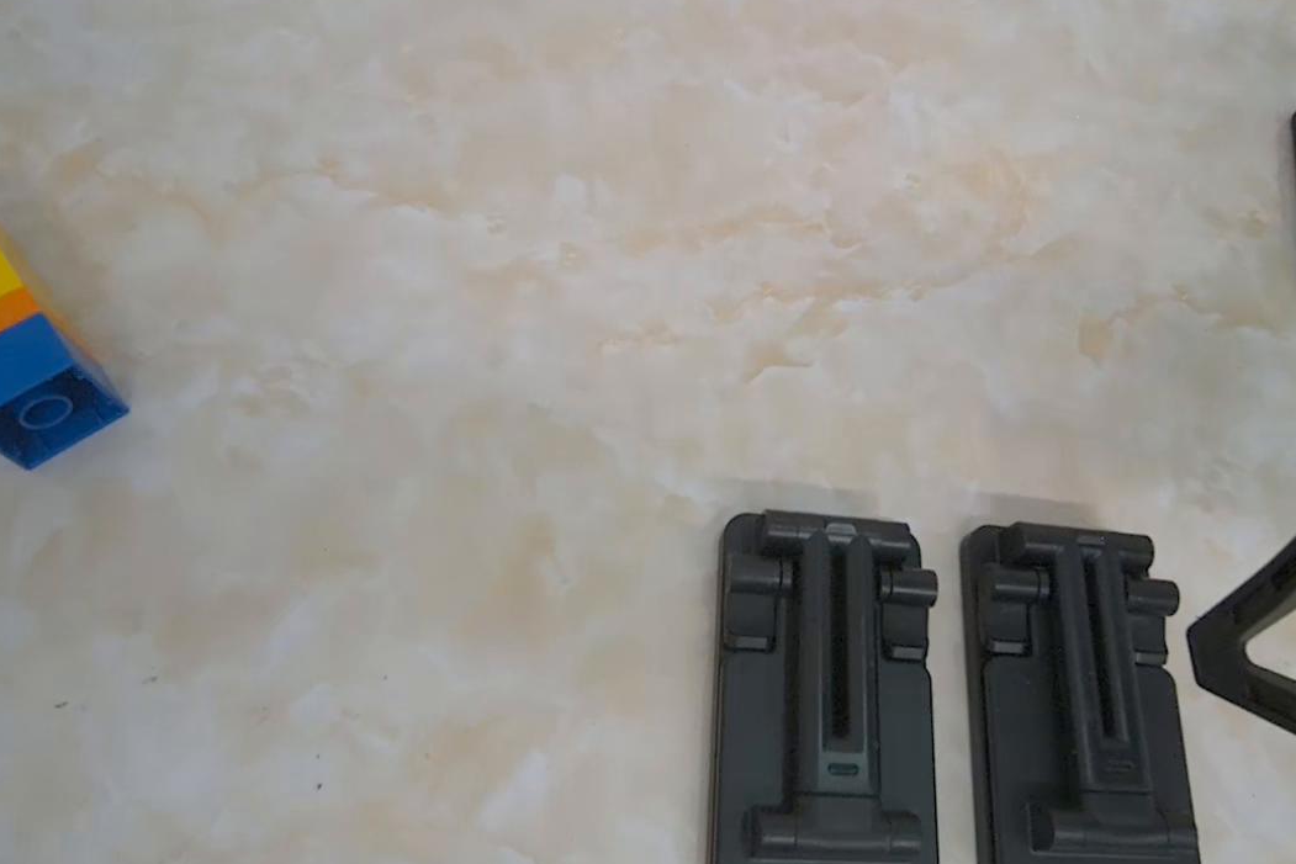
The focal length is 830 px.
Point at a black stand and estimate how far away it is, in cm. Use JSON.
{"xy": [1088, 827], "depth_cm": 25.1}
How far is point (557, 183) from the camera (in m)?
0.320
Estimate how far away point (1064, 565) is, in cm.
27.9
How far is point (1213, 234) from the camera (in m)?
0.375
